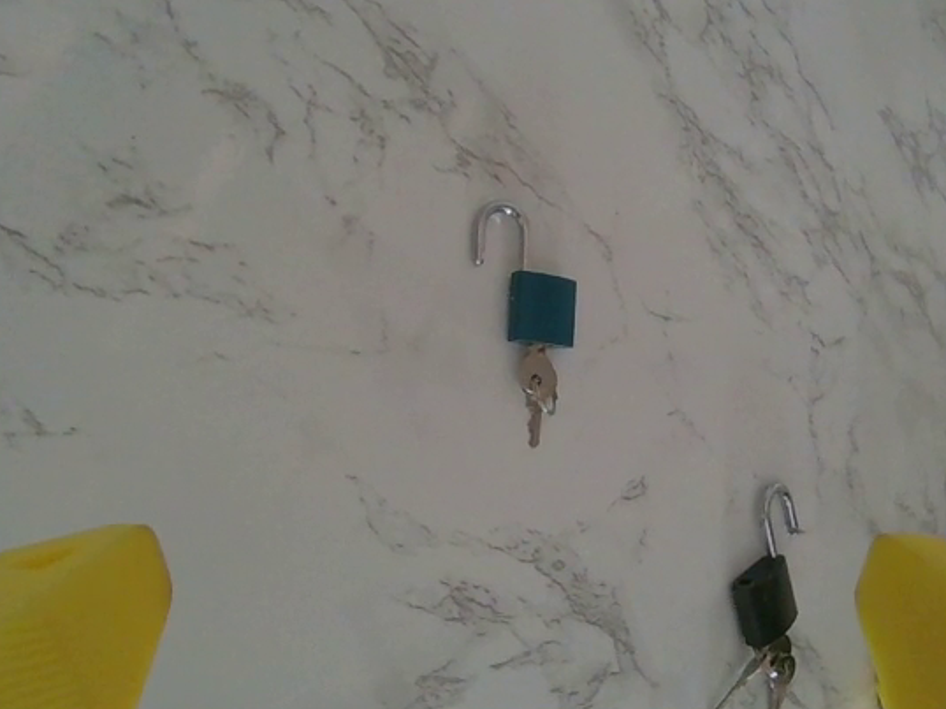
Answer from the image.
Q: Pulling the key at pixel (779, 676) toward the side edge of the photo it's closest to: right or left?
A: right
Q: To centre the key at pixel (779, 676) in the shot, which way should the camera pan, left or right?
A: right
